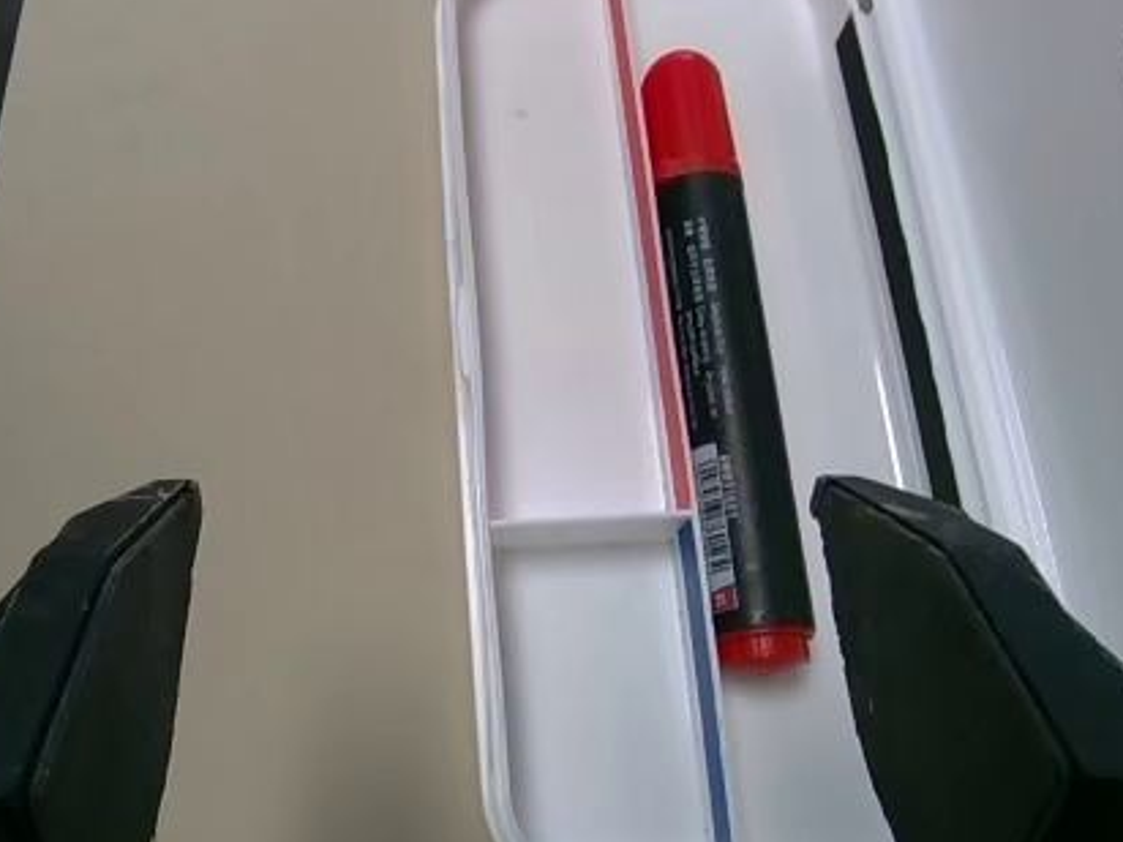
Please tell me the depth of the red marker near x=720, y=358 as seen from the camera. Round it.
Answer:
19 cm
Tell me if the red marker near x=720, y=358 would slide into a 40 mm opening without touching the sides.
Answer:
Yes
